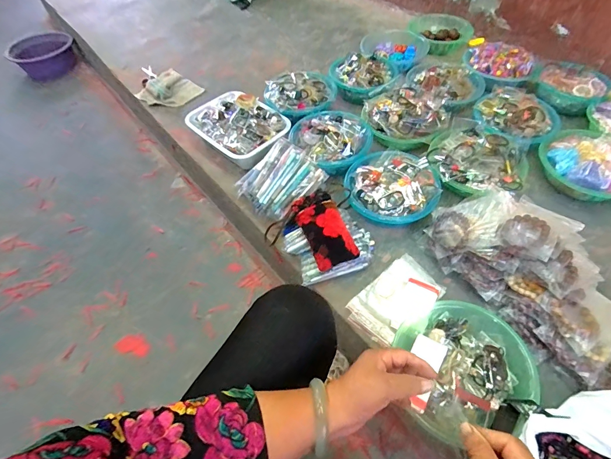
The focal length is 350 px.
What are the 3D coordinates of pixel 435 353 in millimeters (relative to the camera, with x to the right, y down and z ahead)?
(231, 218, 605)

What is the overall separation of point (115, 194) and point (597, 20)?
5.448 ft

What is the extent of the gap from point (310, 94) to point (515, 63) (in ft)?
2.228

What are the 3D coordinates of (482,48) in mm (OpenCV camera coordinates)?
(617, -628, 1186)

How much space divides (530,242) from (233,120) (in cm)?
80.9

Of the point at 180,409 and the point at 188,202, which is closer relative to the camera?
the point at 180,409

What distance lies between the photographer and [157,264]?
1.064 metres

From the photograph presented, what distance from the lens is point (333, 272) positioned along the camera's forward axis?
750 mm

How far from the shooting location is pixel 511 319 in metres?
0.676

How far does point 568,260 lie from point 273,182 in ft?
2.046

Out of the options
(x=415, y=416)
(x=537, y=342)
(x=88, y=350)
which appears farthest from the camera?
(x=88, y=350)

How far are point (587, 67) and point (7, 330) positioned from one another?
1902 millimetres

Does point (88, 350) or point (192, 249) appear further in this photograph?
point (192, 249)

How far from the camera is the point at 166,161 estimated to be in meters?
1.312

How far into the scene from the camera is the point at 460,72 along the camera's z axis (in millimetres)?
1108

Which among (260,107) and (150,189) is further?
(150,189)

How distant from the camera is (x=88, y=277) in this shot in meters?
1.057

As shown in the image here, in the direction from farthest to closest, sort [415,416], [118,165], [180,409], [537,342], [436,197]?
[118,165]
[436,197]
[537,342]
[415,416]
[180,409]

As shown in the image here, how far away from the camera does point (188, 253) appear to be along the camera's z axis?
109.2cm

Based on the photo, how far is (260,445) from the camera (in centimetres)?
33.1

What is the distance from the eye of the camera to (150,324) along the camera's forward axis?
3.109ft

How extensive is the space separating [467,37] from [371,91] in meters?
0.593

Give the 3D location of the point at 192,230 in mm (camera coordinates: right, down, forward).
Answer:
(-357, 3, 1133)
